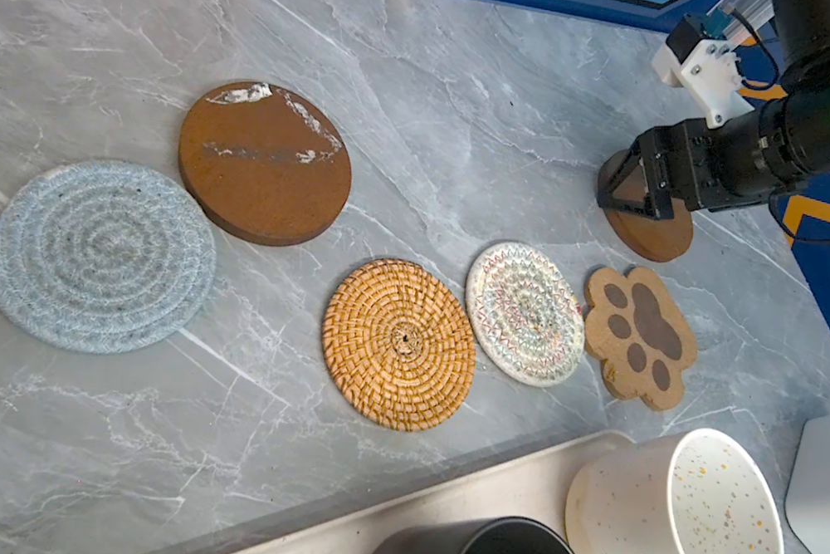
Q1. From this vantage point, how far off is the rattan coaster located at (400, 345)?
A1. 359 mm

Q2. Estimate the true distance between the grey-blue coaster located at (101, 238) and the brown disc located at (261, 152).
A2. 107 mm

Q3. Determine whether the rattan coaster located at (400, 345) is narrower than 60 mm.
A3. no

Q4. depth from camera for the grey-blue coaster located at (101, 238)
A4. 300 mm

